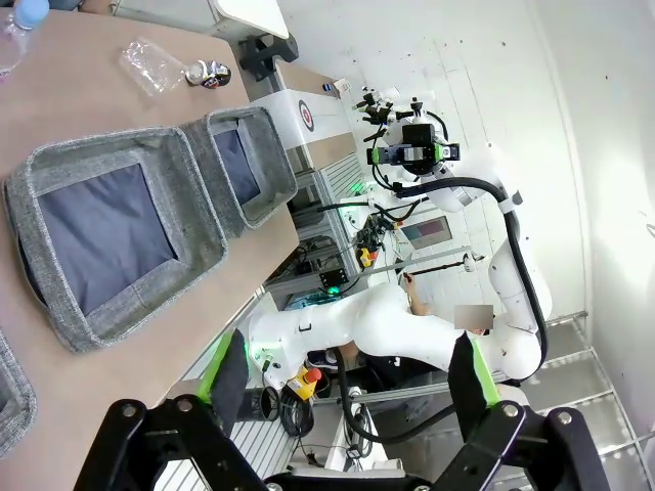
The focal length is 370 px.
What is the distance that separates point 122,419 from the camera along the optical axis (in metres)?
0.083

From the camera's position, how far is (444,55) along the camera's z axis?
284.6 cm

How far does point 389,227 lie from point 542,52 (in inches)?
83.46

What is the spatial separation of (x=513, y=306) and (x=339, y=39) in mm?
3117

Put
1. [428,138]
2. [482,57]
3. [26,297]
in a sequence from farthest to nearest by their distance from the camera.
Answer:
[482,57] > [428,138] > [26,297]

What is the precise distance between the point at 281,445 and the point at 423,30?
10.631ft

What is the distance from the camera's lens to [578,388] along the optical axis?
288.7cm

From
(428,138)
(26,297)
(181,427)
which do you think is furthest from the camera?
(428,138)

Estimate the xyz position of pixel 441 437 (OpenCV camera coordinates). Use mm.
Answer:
(1029, 1741, 3069)

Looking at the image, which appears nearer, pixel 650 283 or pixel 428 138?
pixel 428 138

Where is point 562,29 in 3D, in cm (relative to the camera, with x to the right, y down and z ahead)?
(177.1, -169.9, 208.6)

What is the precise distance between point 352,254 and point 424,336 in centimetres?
122.2

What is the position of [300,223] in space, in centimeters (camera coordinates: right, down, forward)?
(-16.8, -14.8, 201.5)

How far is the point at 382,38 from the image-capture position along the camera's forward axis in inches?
115.43

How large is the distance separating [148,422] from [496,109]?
11.274 ft

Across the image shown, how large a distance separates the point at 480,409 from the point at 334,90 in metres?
2.774

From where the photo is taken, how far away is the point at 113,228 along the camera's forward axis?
17.43 inches

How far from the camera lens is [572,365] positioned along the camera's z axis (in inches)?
125.61

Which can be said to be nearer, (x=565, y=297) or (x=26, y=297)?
(x=26, y=297)

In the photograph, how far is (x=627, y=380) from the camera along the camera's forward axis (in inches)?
95.20

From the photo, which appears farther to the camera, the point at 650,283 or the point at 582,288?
the point at 582,288

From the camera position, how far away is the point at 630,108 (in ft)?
5.408

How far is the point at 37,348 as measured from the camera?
0.994 ft
